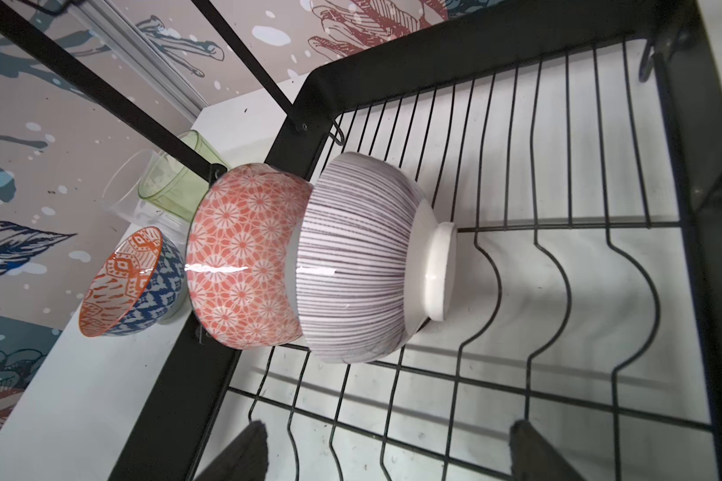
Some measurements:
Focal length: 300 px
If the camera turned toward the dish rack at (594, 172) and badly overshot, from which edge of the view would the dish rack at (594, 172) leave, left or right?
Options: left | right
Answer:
left
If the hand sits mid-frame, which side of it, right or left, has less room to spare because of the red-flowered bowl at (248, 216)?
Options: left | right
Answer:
left
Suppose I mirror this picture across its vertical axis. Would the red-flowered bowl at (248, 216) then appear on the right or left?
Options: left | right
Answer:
right
